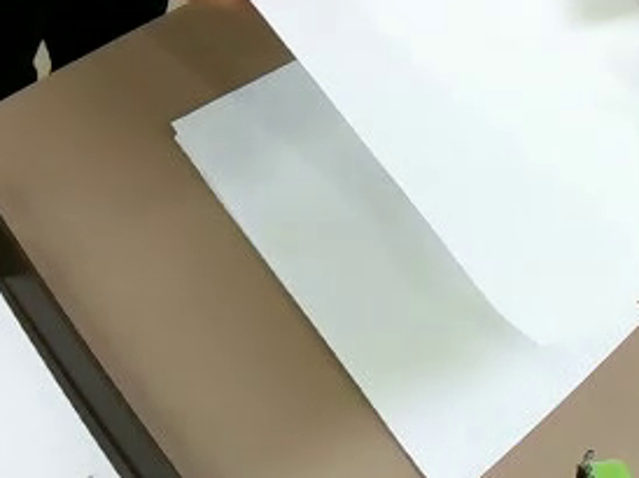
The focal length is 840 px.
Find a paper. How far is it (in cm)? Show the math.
Location: (446, 371)
Opposite edges: (243, 89), (550, 412)
Size in pixels = sqrt((550 - 243)^2 + (412 - 89)^2) = 446 px
Physical size: about 30.4 cm
Distance from the camera = focal length * physical size / size in pixels = 840 * 30.4 / 446 = 57.3 cm
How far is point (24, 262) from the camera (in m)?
0.474
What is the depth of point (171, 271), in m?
0.520
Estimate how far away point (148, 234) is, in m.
0.524
